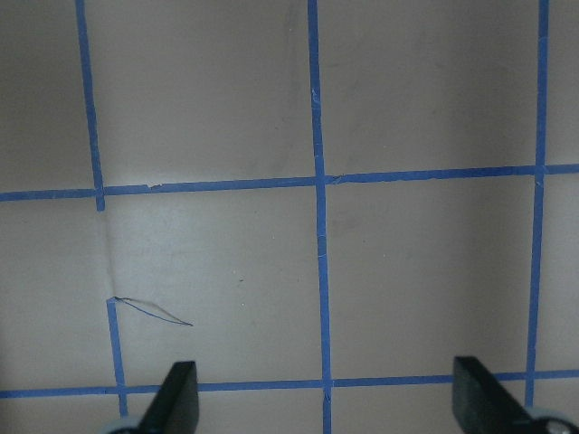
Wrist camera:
- How far back from the lens is pixel (510, 217) in inches?
- 18.3 inches
- Tell me how far into the scene pixel (290, 292) sits, measured from the camera. Measure in inches.
- 19.0 inches
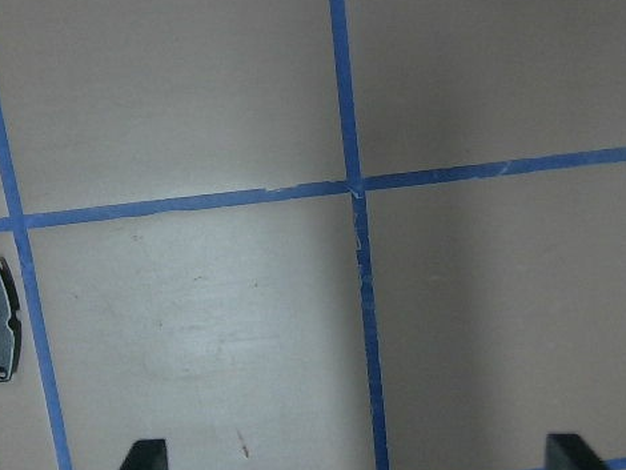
- How far back from the lens is pixel (44, 324) in inches?
- 17.6 inches
- Tell me how far into the scene pixel (616, 99) sits, measured from the camera. Measure in inches.
- 16.6 inches
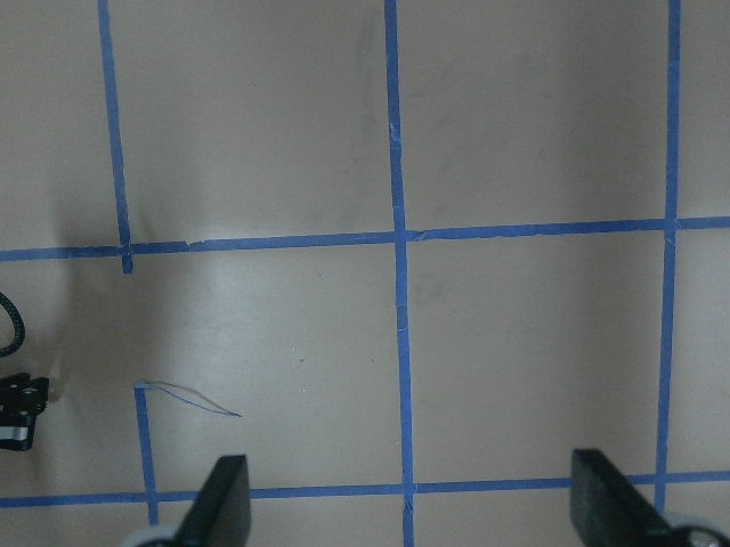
- How far back from the lens is pixel (494, 479) in inches?
- 19.8 inches
- Tell me how far into the scene pixel (295, 326) sits, measured from the camera. Measure in inches.
- 19.0 inches
